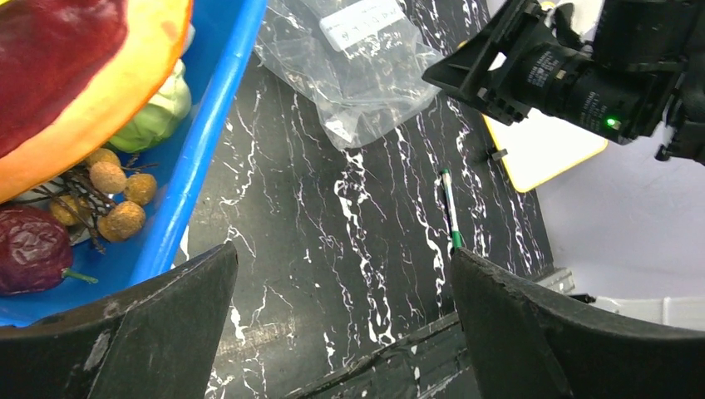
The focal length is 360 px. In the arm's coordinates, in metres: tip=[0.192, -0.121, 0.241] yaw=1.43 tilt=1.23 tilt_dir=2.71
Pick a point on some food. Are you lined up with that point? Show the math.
Food: pixel (35, 247)
Where the gripper would land, going straight down: (184, 273)
Error right in the picture ≈ -0.105 m
Error up in the picture ≈ 0.007 m
Picture right, in the arm's axes = (cos(yaw), sin(yaw)) = (cos(1.43), sin(1.43)) = (0.140, 0.990)
Picture up, in the arm's axes = (-sin(yaw), cos(yaw)) = (-0.990, 0.140)
Move = error right × picture right + error up × picture up = -0.105 × (0.140, 0.990) + 0.007 × (-0.990, 0.140) = (-0.022, -0.103) m
New position = tip + move = (0.192, -0.121) + (-0.022, -0.103) = (0.170, -0.224) m
Distance to move = √((-0.022)² + (-0.103)²) = 0.105 m
Lined up (within 0.02 m)? 0.105 ≥ 0.02, so no
